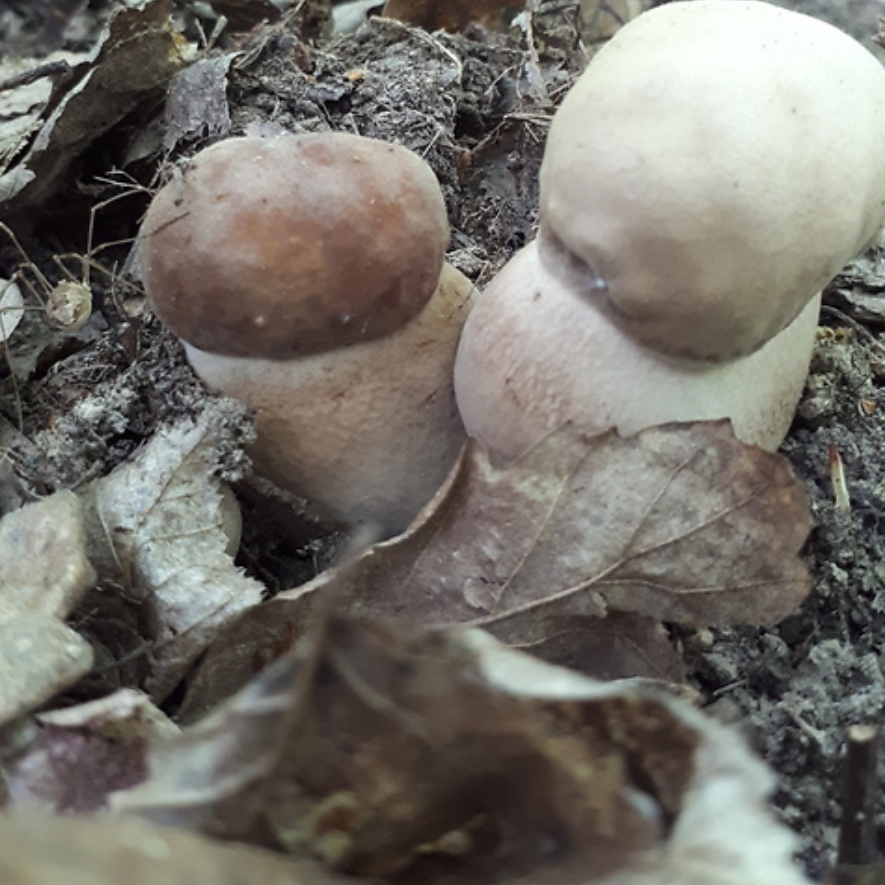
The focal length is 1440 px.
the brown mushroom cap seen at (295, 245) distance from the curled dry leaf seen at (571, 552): 5.8 centimeters
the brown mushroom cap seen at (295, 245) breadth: 4.5 centimeters
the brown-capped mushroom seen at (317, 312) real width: 4.1 centimeters
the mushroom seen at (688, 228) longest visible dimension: 7.2 centimeters
